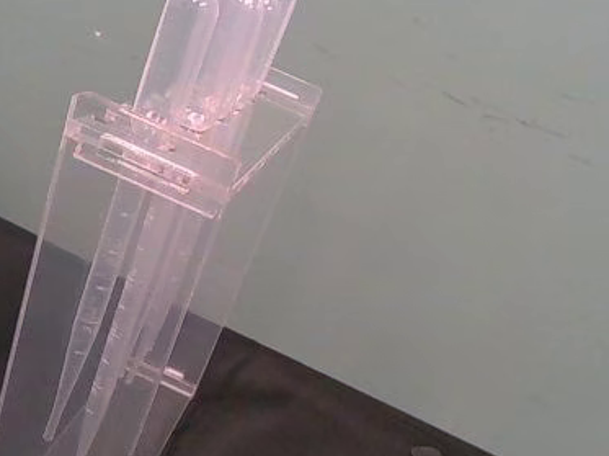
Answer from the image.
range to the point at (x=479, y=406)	32.9in
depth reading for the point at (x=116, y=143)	6.3in
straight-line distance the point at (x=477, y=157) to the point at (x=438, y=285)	6.4in
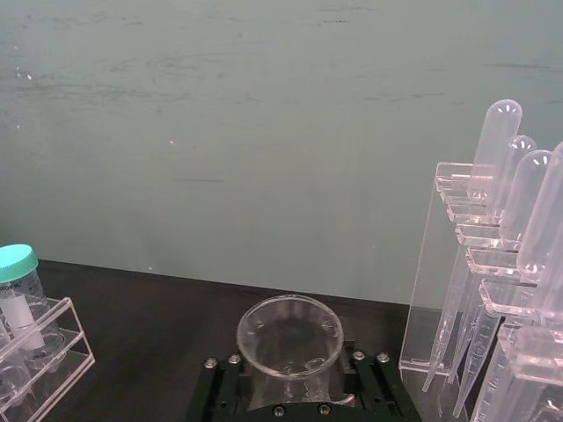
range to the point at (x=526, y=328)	4.0in
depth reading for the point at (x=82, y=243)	37.8in
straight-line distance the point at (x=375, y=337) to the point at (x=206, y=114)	21.5in
